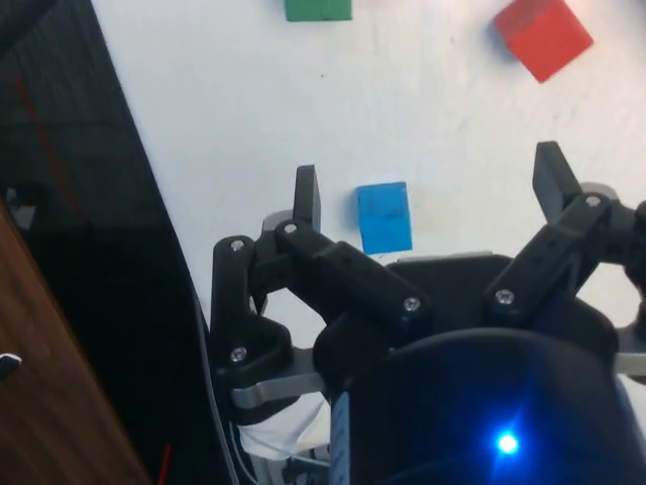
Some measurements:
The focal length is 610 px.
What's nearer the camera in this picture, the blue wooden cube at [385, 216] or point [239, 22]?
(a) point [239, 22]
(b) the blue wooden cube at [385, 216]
(a) point [239, 22]
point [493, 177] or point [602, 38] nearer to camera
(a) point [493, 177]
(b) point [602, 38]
(b) point [602, 38]
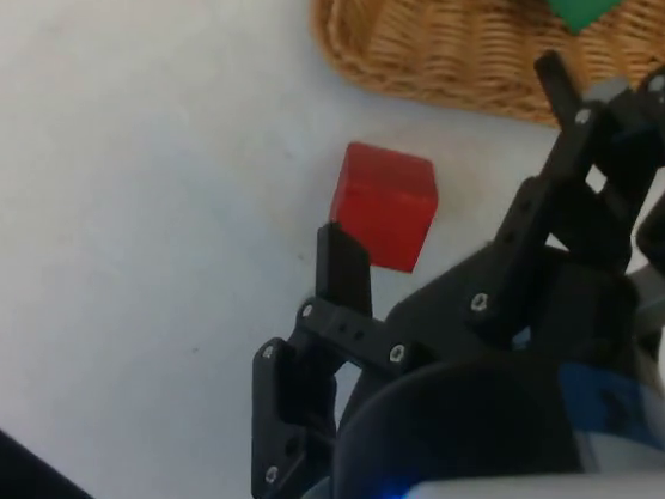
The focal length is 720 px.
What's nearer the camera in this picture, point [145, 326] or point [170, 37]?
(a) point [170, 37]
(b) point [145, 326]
(a) point [170, 37]
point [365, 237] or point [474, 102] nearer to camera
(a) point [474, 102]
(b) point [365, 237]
(a) point [474, 102]
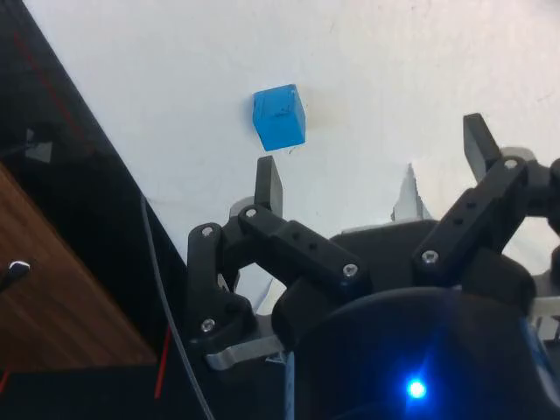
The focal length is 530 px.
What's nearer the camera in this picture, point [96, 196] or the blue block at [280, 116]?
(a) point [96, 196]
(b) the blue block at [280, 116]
(b) the blue block at [280, 116]
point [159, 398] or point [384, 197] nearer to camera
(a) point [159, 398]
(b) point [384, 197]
(b) point [384, 197]
